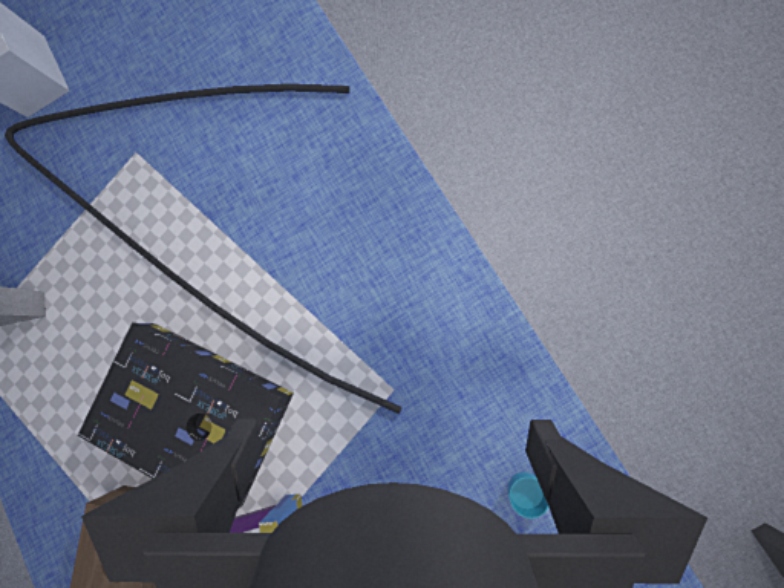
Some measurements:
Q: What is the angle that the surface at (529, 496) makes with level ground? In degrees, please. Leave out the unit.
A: 0
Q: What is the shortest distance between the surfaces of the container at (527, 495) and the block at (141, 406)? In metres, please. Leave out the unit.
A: 0.193
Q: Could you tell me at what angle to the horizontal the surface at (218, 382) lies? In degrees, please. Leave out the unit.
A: 0
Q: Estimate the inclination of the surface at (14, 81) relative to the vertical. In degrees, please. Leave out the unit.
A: 0
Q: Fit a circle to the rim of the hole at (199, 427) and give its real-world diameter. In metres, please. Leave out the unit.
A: 0.022
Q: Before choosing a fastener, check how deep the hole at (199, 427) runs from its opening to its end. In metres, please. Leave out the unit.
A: 0.013
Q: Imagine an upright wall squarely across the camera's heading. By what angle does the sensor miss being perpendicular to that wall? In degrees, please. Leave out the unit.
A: 9
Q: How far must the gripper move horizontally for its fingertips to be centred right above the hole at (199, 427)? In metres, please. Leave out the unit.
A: 0.181
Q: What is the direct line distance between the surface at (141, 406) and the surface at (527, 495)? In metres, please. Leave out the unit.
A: 0.325
